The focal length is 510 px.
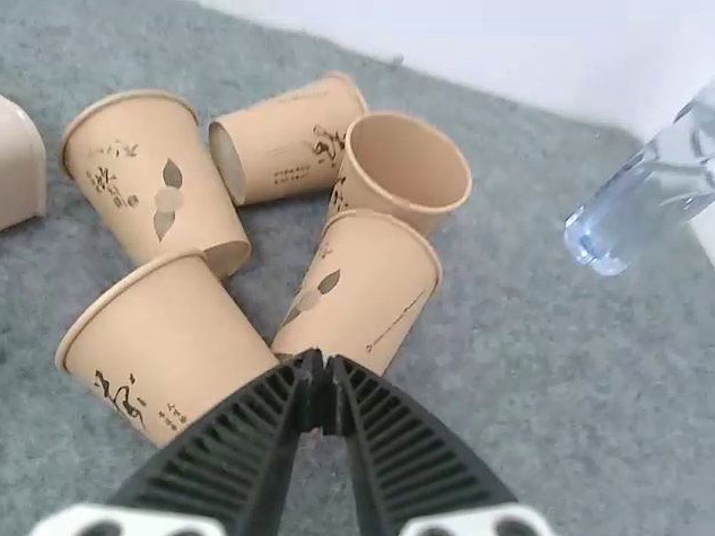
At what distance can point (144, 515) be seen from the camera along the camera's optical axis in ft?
0.24

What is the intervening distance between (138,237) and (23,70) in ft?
0.59

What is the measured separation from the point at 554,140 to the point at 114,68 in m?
0.39

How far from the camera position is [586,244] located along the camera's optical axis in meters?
0.42

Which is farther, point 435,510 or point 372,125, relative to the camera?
point 372,125

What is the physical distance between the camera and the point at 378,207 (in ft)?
0.85

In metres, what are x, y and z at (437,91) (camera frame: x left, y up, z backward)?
(-0.075, 0.166, -0.479)

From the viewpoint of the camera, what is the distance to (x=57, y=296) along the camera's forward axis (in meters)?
0.25

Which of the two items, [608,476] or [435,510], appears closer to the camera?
[435,510]

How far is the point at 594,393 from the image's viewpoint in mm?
339

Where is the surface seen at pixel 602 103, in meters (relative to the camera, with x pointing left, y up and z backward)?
(-0.277, 0.186, -0.573)

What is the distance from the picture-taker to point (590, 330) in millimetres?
370

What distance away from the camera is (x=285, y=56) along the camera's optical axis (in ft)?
1.41

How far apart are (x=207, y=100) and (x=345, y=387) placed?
0.31 meters

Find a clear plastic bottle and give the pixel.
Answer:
(648,190)

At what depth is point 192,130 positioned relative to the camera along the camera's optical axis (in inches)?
10.70

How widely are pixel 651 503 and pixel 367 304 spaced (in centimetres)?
22.5

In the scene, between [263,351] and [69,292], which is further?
[69,292]
